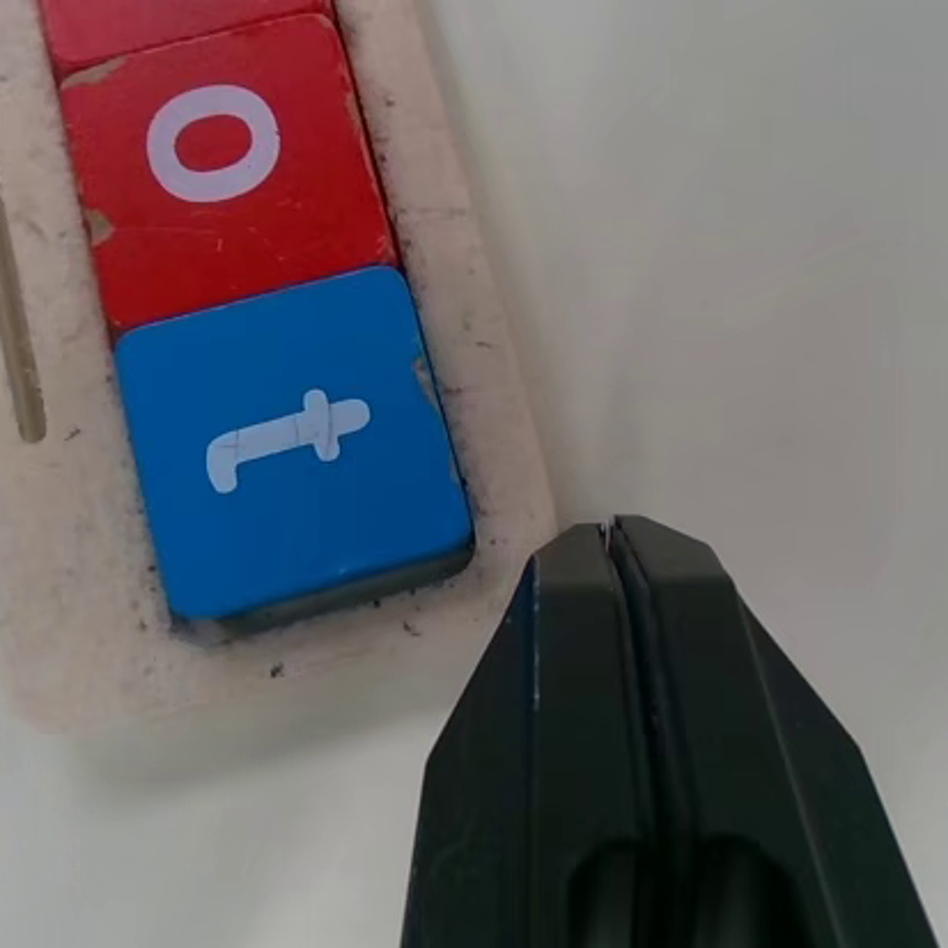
(1) Edge to edge, how wide is the blue block in mm?
Solution: Roughly 32 millimetres
